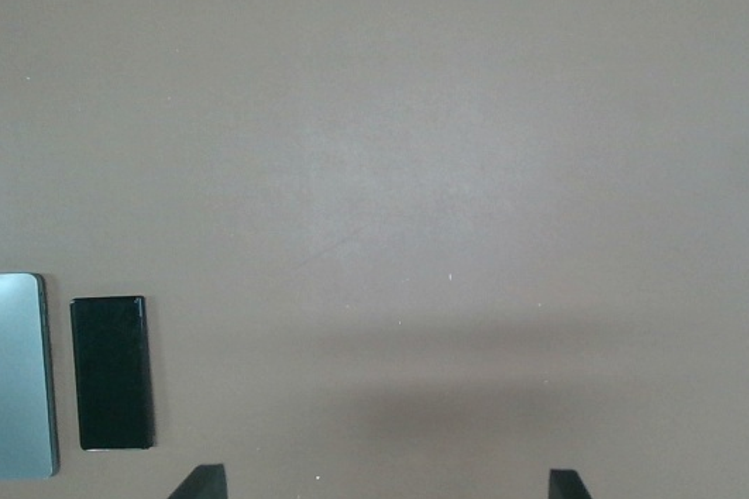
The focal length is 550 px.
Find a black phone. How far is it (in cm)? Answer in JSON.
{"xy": [107, 323], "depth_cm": 54.7}
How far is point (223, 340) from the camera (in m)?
0.556
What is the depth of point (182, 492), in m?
0.132
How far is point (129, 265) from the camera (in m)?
0.550
